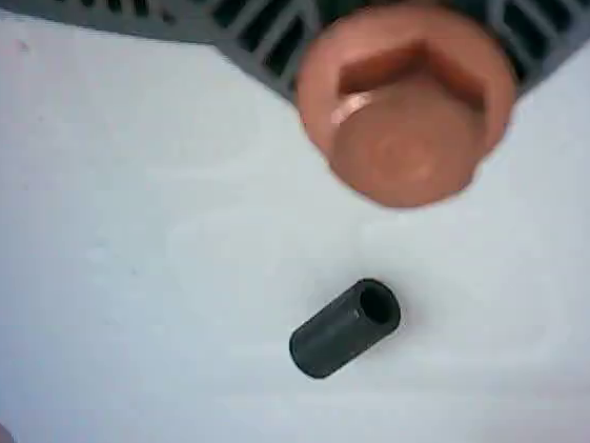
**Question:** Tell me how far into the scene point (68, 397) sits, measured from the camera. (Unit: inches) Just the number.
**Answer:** 7.9

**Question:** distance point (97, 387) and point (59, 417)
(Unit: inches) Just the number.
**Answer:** 0.7

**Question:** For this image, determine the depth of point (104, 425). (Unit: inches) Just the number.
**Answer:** 7.9

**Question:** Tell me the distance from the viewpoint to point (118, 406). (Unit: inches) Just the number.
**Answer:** 8.1

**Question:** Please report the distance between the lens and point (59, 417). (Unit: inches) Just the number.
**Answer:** 7.7

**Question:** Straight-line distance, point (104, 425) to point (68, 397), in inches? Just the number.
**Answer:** 0.8

